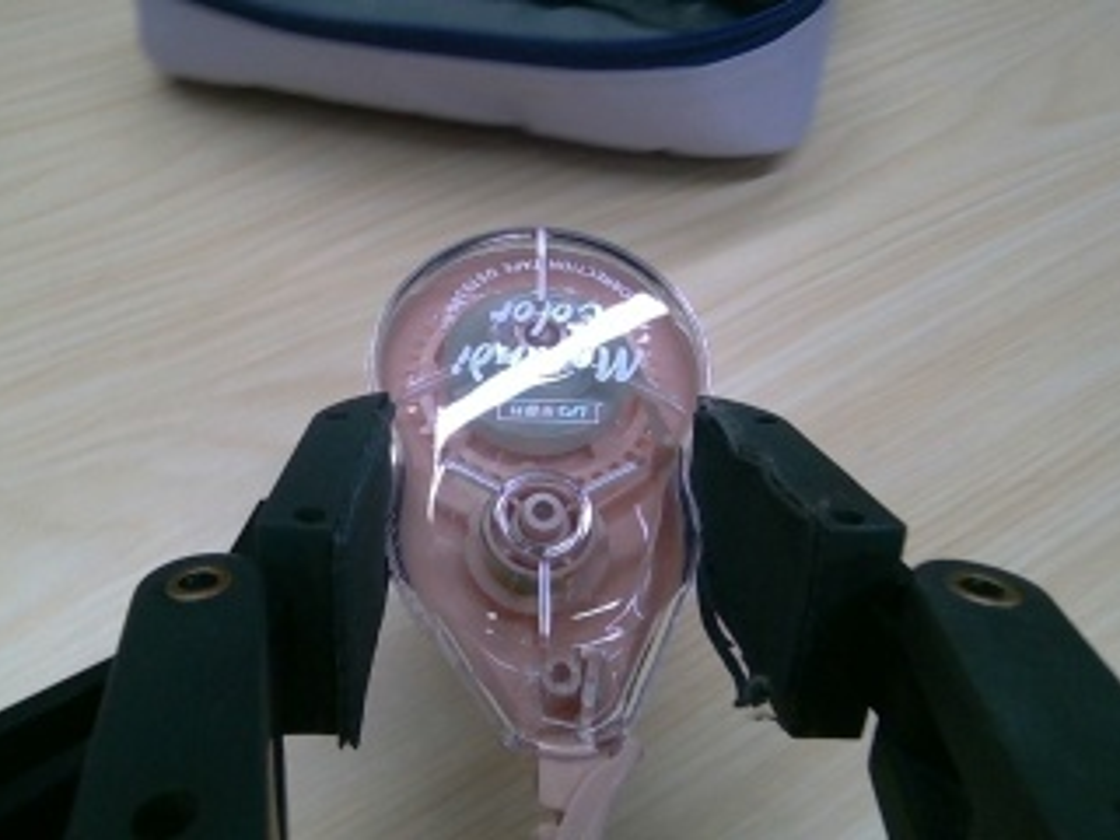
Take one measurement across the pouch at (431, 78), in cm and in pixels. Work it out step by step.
True span ≈ 19.6 cm
Opposite edges: (183, 78), (817, 78)
Apparent span = 817 - 183 = 634 px
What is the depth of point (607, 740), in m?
0.081
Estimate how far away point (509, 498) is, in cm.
8.9
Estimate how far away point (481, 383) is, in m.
0.099
